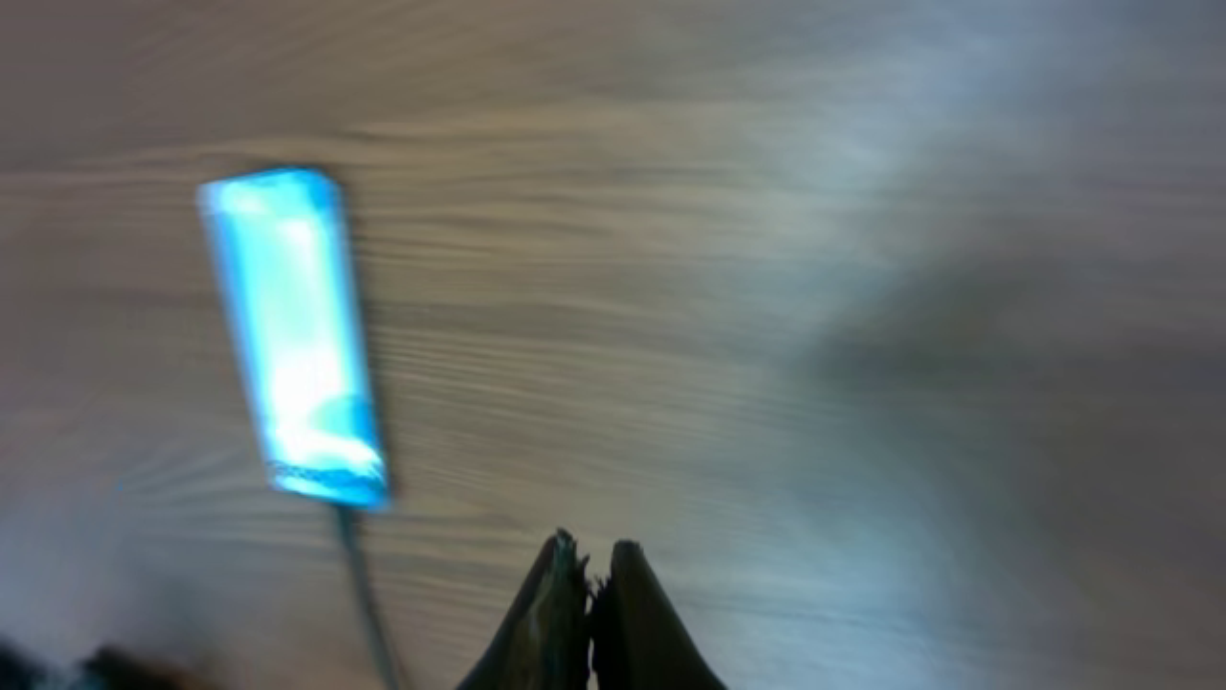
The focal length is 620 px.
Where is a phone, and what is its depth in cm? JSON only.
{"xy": [274, 211], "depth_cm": 27.4}
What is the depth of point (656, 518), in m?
0.233
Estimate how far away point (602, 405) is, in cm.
23.1
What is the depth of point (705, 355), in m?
0.208
